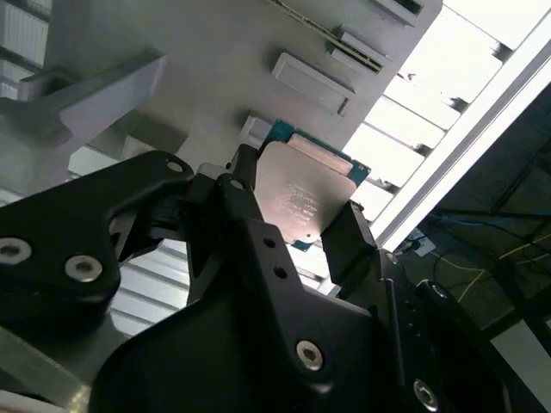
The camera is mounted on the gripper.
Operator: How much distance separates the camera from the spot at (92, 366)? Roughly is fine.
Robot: About 55 mm
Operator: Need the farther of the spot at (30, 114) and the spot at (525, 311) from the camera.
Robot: The spot at (525, 311)
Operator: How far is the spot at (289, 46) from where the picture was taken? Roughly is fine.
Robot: About 224 mm
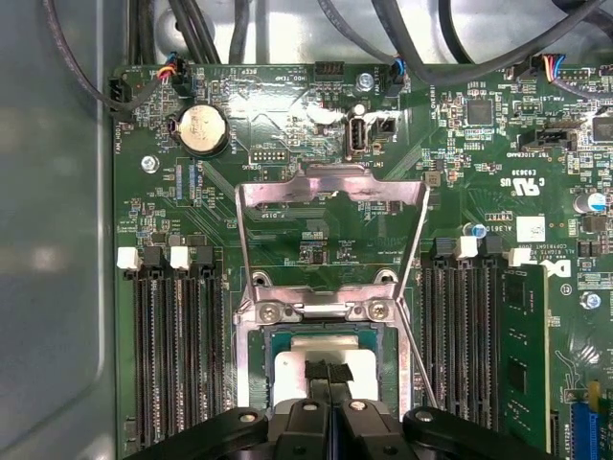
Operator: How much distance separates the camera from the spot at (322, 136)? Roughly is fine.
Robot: About 168 mm
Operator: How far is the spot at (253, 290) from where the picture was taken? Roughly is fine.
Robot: About 162 mm
